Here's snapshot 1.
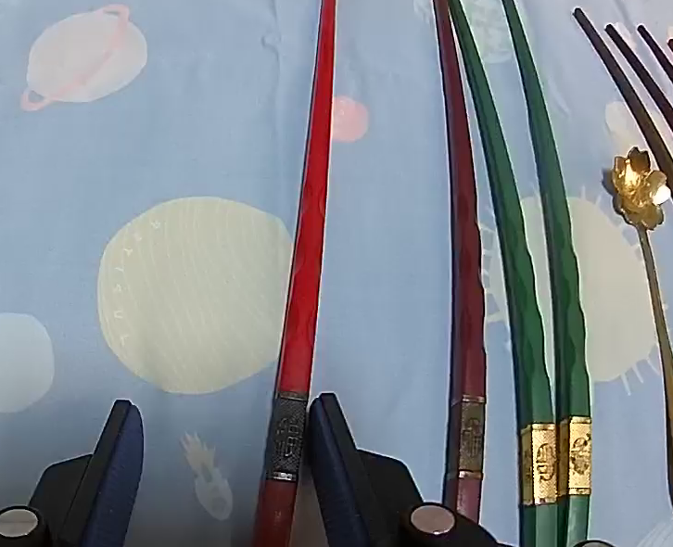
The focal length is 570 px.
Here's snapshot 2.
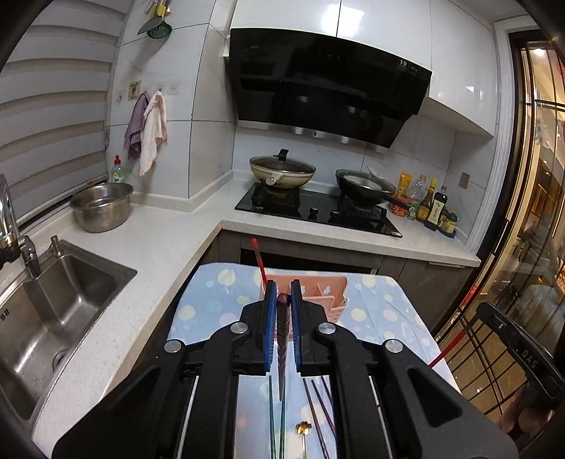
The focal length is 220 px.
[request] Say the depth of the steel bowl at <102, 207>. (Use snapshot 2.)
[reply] 53cm.
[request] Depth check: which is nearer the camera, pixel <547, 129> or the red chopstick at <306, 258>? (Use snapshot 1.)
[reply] The red chopstick at <306, 258>.
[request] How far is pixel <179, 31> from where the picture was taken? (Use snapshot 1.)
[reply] 18cm.
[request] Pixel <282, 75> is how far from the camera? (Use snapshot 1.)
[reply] 18cm.
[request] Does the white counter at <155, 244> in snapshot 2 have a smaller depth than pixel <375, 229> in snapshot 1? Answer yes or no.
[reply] No.
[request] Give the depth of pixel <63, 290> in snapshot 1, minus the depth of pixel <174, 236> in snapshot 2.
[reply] -51cm.
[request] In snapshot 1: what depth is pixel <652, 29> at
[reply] 25cm.
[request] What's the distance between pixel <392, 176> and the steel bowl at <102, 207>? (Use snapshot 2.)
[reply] 149cm.
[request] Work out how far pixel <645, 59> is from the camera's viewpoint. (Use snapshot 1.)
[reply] 23cm.
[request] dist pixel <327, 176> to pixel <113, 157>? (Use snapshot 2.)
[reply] 117cm.
